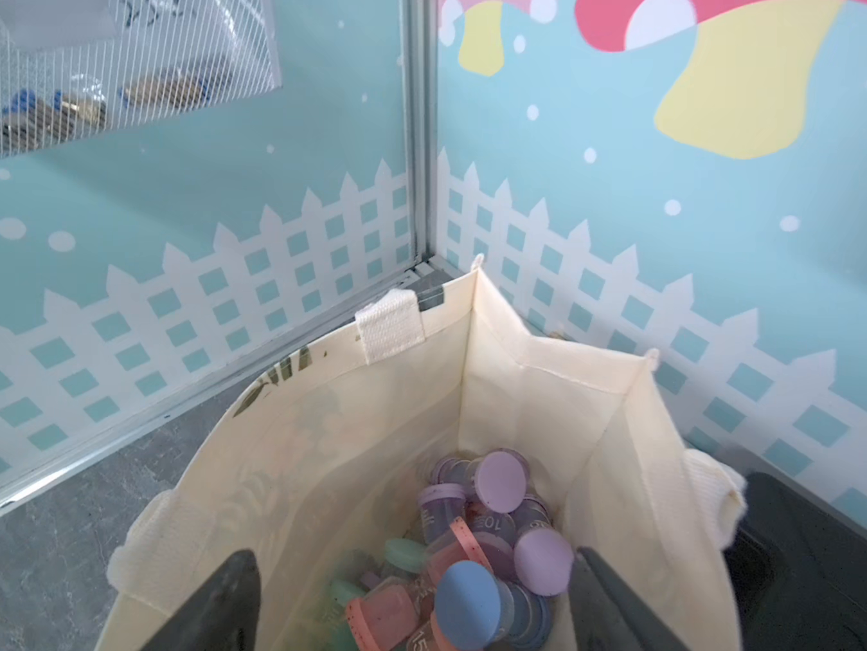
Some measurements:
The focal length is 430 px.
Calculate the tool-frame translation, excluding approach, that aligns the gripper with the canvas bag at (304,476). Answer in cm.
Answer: Move the gripper 7.0 centimeters to the left and 10.0 centimeters down.
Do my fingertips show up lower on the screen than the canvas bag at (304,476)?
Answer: Yes.
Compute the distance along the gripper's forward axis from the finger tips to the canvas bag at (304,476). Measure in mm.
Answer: About 137 millimeters along the axis.
